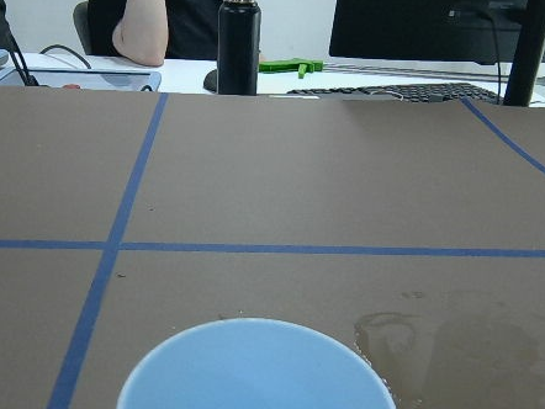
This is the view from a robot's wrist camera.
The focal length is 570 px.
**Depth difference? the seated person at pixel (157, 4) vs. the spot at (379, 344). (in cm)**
Approx. 89.3 centimeters.

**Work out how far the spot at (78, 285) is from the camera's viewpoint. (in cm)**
Approx. 34.4 centimeters.

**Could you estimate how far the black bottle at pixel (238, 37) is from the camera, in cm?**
Approx. 94.6 centimeters.

